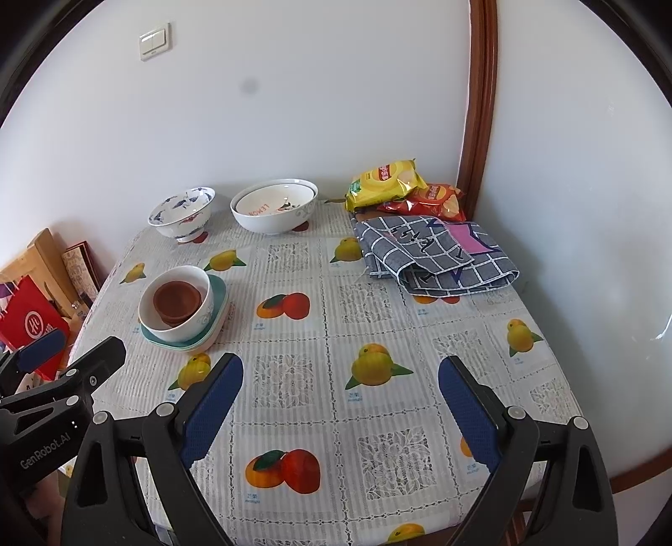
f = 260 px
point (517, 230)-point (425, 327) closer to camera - point (425, 327)
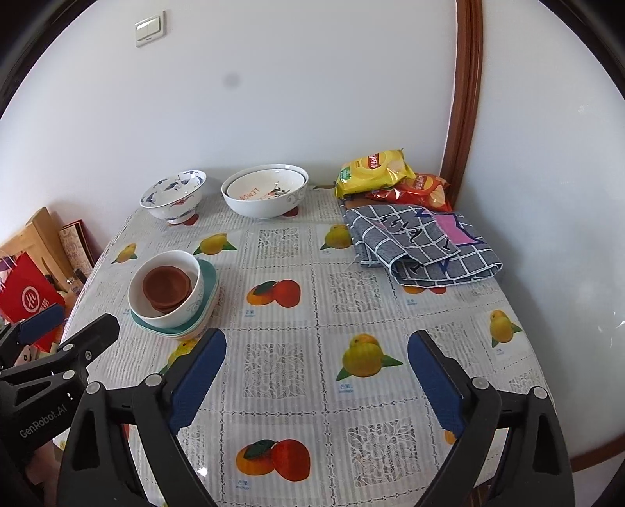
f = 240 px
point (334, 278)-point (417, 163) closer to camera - point (334, 278)
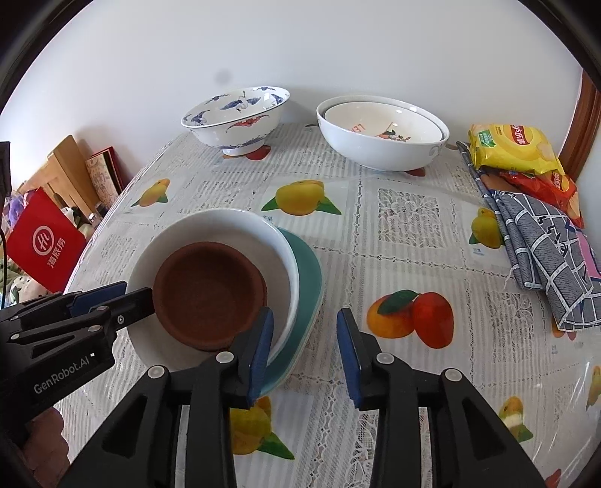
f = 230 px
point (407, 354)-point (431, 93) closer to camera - point (407, 354)
